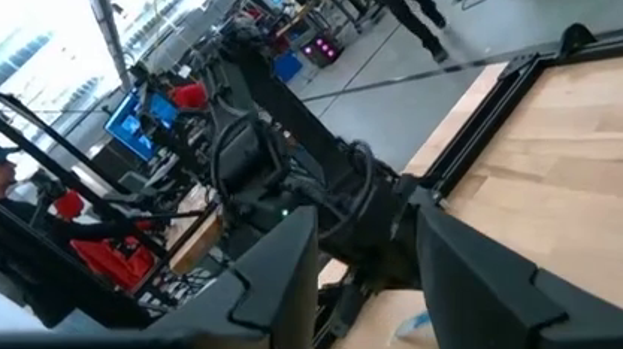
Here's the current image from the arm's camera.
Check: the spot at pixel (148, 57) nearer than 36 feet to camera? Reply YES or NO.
YES

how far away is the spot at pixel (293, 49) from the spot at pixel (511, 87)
around 16.8 feet

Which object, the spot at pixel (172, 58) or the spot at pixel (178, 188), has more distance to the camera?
the spot at pixel (172, 58)

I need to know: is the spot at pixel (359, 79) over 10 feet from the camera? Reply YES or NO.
YES

